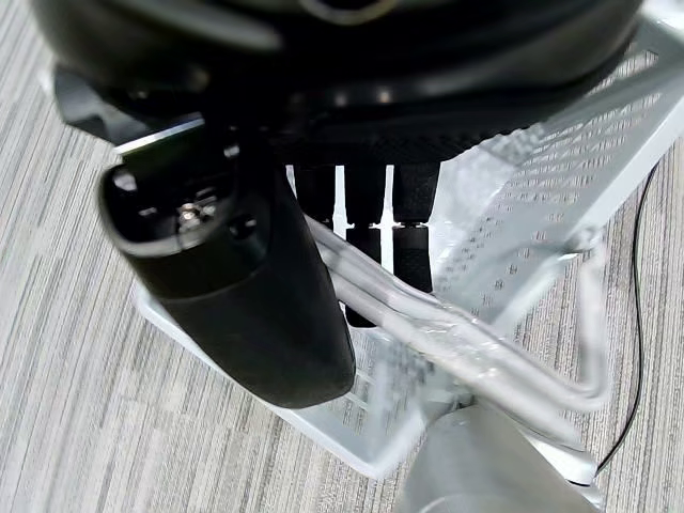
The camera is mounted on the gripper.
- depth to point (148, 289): 6.1 centimetres
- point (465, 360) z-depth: 13.9 centimetres
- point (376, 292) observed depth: 11.2 centimetres
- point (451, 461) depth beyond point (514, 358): 2.7 centimetres
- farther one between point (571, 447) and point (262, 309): point (571, 447)
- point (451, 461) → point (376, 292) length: 12.4 centimetres
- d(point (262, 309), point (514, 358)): 13.0 centimetres
